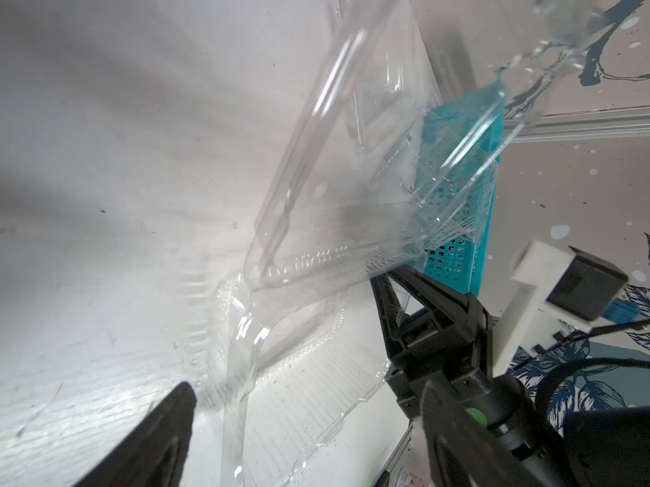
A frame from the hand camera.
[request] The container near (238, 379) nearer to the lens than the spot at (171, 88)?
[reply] Nope
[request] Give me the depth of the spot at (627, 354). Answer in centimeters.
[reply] 55.3 centimeters
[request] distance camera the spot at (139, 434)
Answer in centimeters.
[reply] 6.8 centimeters
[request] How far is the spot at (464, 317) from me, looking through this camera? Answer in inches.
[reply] 8.2 inches
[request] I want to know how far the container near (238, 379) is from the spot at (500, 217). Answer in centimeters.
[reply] 71.2 centimeters
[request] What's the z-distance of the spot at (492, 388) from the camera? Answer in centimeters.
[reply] 18.1 centimeters
